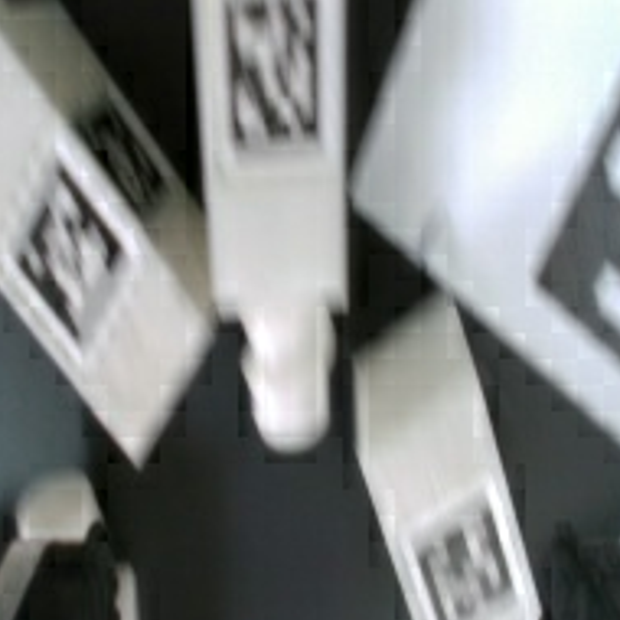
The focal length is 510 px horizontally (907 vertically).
Query: What's the distance between the spot at (318, 543) and the spot at (141, 86)?
Options: 31.4 cm | 17.5 cm | 9.7 cm | 56.4 cm
Result: 9.7 cm
Query: Do you think the spot at (318, 543) or the spot at (569, 200) is closer to the camera?
Options: the spot at (569, 200) | the spot at (318, 543)
Result: the spot at (569, 200)
Query: what is distance of the spot at (174, 373) to the camera
Options: 25.2 cm | 12.6 cm | 6.3 cm | 50.5 cm
Result: 12.6 cm
Query: Which of the spot at (135, 556) or the spot at (510, 102) is the shorter distance from the camera?
Options: the spot at (135, 556) | the spot at (510, 102)
Result: the spot at (510, 102)
Query: camera to the spot at (141, 86) distance pls
Options: 7.2 cm | 13.9 cm
Result: 13.9 cm
